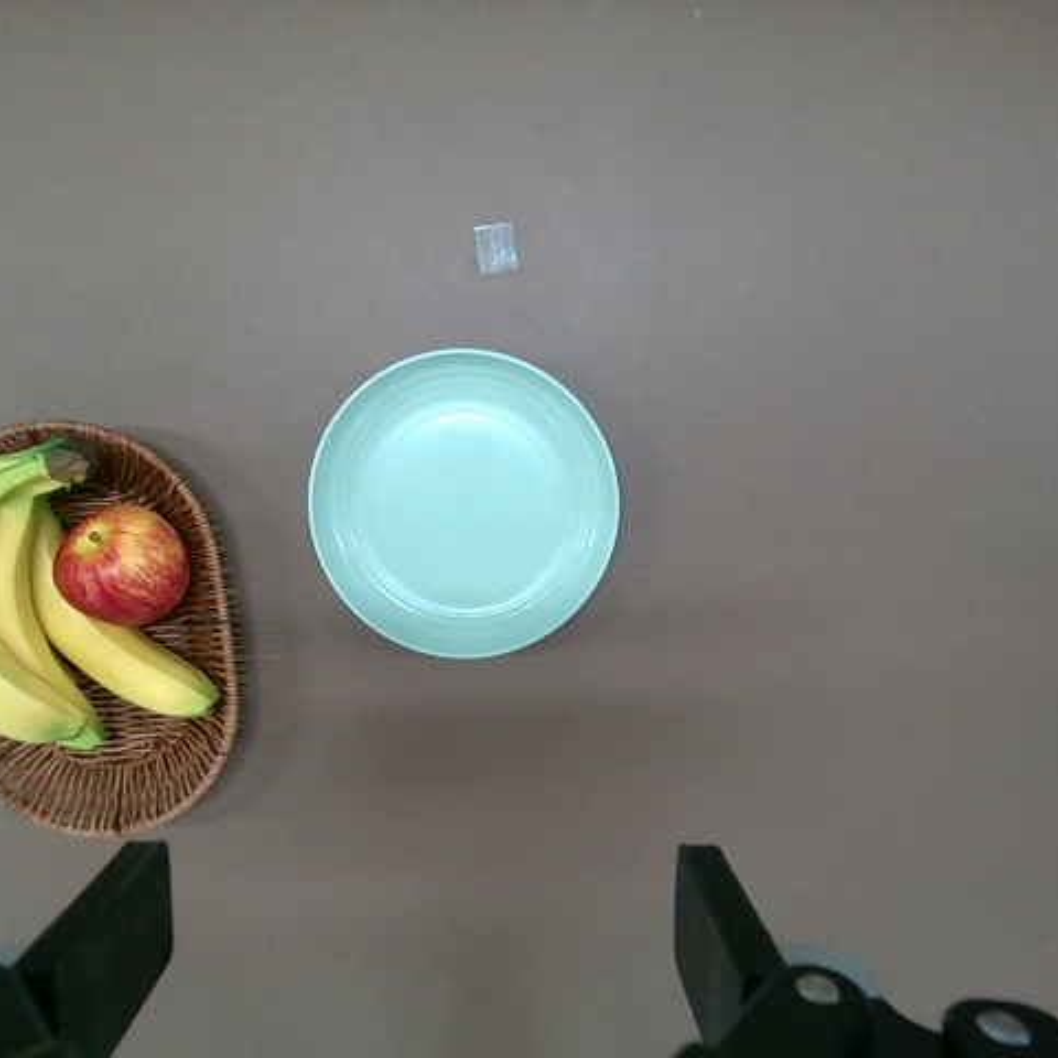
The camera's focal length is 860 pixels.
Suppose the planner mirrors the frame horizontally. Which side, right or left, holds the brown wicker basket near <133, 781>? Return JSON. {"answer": "right"}
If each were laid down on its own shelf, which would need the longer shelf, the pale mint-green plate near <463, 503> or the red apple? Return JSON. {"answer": "the pale mint-green plate"}
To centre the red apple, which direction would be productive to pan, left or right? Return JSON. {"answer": "left"}
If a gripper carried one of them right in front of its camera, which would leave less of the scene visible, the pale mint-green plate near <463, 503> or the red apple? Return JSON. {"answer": "the pale mint-green plate"}
